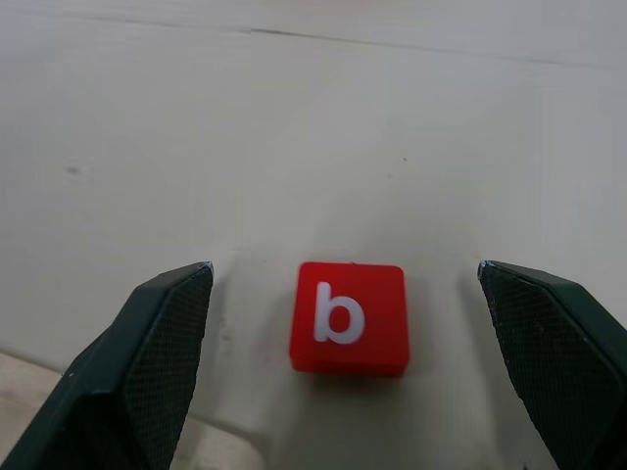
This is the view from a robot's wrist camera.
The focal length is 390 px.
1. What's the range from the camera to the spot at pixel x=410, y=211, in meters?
approximately 0.128 m
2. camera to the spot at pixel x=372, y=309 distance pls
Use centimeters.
approximately 9.7 cm
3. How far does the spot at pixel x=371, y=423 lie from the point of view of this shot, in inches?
approximately 3.5 in
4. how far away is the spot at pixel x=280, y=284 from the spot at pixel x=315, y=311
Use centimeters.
approximately 1.9 cm
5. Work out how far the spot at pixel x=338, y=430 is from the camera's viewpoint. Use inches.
approximately 3.5 in
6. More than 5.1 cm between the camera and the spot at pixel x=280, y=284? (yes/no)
yes
